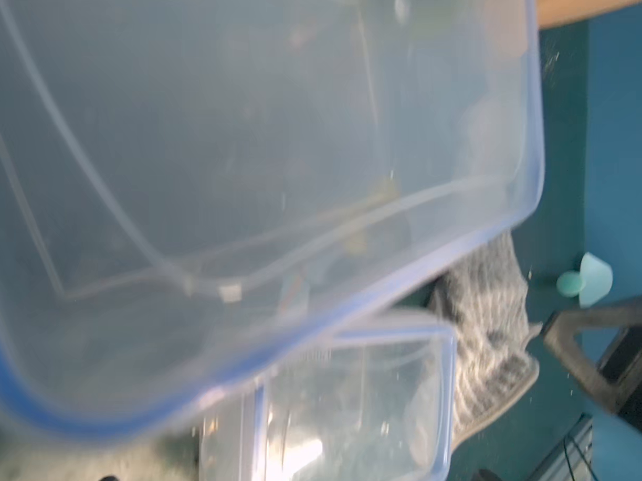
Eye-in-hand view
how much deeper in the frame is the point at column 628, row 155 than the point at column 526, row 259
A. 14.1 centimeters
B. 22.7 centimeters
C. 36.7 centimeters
A.
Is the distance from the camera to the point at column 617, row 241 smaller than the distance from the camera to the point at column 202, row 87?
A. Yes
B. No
B.
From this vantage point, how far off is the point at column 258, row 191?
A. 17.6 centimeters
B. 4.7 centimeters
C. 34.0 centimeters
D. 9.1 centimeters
A.
